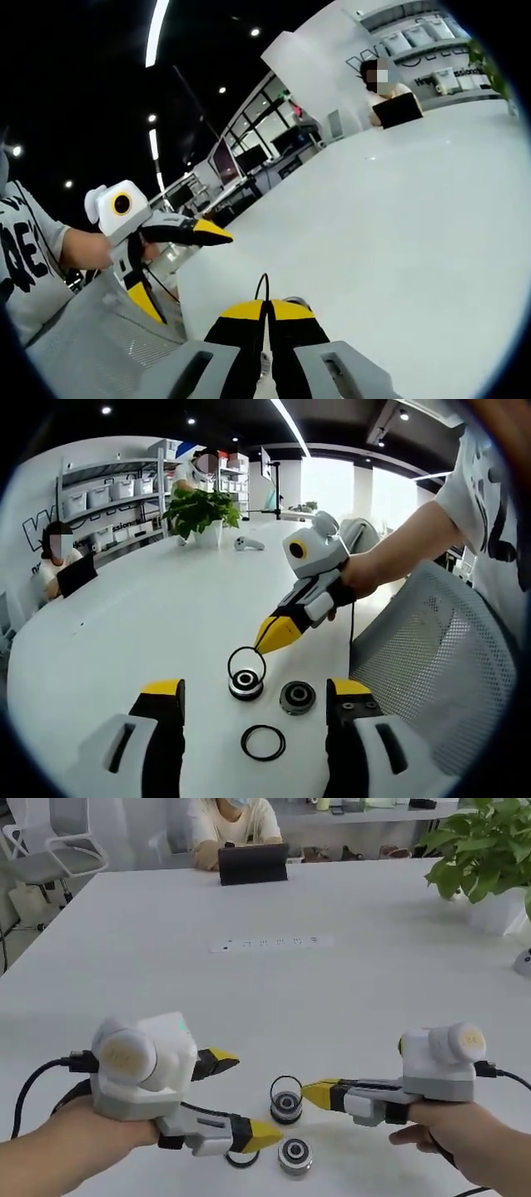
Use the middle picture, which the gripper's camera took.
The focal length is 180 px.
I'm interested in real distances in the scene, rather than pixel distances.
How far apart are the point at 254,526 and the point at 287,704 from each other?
133.5 centimetres

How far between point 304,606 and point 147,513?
302.3 cm

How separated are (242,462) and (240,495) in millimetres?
909

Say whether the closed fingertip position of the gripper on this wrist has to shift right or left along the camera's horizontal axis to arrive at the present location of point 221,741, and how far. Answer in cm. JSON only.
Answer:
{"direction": "left", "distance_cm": 5.0}

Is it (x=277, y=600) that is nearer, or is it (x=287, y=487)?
(x=277, y=600)

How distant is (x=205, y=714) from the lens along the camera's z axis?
0.562ft

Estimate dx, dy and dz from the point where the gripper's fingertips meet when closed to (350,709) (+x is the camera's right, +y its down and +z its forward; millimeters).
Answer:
(40, -5, -48)

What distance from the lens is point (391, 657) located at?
0.184m

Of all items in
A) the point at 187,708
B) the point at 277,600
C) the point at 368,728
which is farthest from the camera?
the point at 277,600

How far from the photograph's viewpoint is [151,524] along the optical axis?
2.050 meters

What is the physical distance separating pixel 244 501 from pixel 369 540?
4129 millimetres

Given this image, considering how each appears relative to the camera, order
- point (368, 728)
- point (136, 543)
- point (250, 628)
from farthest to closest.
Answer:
1. point (136, 543)
2. point (250, 628)
3. point (368, 728)

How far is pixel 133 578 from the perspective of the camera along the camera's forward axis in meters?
0.514

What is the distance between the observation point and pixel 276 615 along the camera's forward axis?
213mm

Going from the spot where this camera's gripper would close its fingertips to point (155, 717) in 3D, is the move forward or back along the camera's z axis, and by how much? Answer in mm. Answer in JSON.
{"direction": "back", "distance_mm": 57}

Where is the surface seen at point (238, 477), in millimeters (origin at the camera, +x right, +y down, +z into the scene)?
(-643, -3101, 3567)

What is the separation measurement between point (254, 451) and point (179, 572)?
5.424m

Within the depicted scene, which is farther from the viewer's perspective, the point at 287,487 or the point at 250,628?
the point at 287,487

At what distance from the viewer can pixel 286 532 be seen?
42.66 inches

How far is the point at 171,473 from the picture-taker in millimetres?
2096

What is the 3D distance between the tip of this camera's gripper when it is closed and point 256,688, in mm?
87

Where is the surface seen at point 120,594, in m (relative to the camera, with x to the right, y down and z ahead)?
(-0.449, -0.024, 0.417)

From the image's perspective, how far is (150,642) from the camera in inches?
10.50

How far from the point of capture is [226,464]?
2971 mm

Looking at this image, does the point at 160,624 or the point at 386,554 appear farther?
the point at 160,624

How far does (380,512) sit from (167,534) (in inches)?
200.35

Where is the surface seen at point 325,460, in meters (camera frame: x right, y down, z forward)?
(1.769, -4.075, 3.604)
